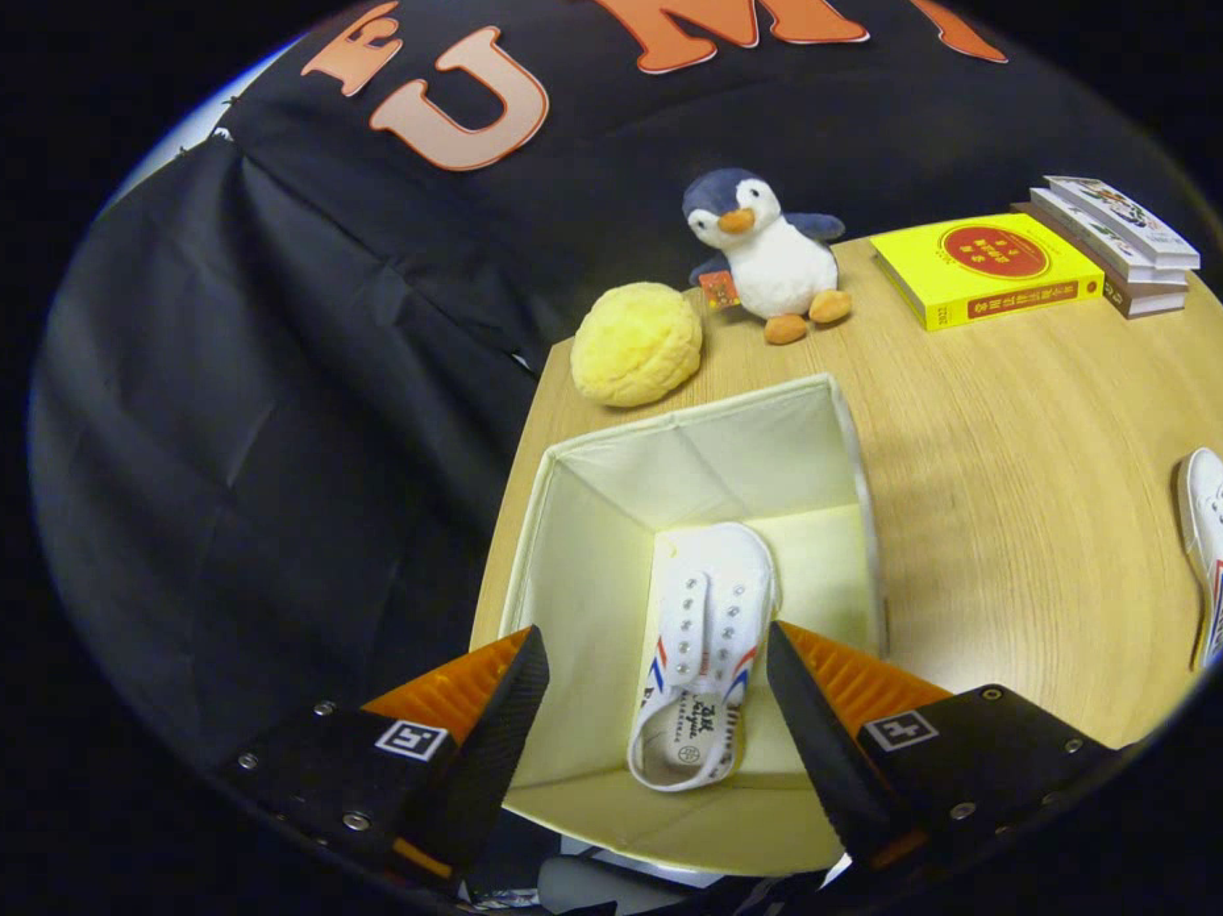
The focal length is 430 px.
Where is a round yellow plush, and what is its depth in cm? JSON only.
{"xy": [637, 344], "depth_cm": 44.0}
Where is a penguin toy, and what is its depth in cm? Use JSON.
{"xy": [762, 255], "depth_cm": 39.4}
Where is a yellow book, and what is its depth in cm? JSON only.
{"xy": [986, 271], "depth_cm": 31.6}
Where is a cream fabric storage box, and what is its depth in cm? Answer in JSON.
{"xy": [586, 495], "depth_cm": 31.9}
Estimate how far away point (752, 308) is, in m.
0.45
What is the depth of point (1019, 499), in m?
0.24
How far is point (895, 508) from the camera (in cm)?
29.9
